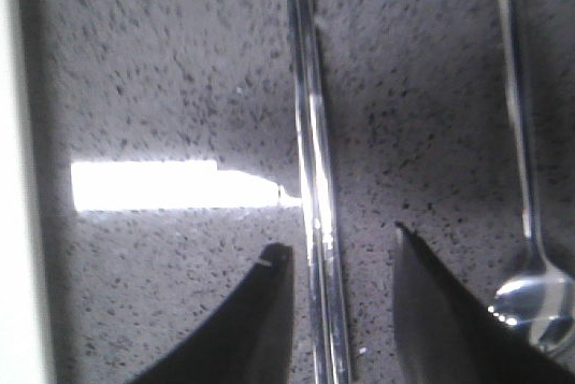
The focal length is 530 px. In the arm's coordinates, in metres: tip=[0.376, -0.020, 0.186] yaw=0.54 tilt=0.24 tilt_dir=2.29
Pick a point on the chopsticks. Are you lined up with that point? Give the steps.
Chopsticks: at (314, 158)
Spot straight below the gripper: (356, 196)
Error right in the image ≈ -0.015 m
Error up in the image ≈ 0.015 m
Image right, in the arm's axes = (cos(yaw), sin(yaw)) = (cos(0.54), sin(0.54)) = (0.858, 0.514)
Image up, in the arm's axes = (-sin(yaw), cos(yaw)) = (-0.514, 0.858)
Move = error right × image right + error up × image up = -0.015 × (0.858, 0.514) + 0.015 × (-0.514, 0.858) = (-0.021, 0.005) m
Goal = tip + move = (0.376, -0.020) + (-0.021, 0.005) = (0.355, -0.015) m
Distance to move = √((-0.021)² + 0.005²) = 0.022 m
Lined up (within 0.02 m)? 0.022 ≥ 0.02, so no
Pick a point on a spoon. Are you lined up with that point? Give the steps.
Spoon: at (519, 126)
Spot straight below the gripper: (356, 196)
Error right in the image ≈ 0.059 m
Error up in the image ≈ 0.024 m
Image right, in the arm's axes = (cos(yaw), sin(yaw)) = (cos(0.54), sin(0.54)) = (0.858, 0.514)
Image up, in the arm's axes = (-sin(yaw), cos(yaw)) = (-0.514, 0.858)
Move = error right × image right + error up × image up = 0.059 × (0.858, 0.514) + 0.024 × (-0.514, 0.858) = (0.038, 0.051) m
Goal = tip + move = (0.376, -0.020) + (0.038, 0.051) = (0.414, 0.031) m
Distance to move = √(0.038² + 0.051²) = 0.064 m
Lined up (within 0.02 m)? 0.064 ≥ 0.02, so no
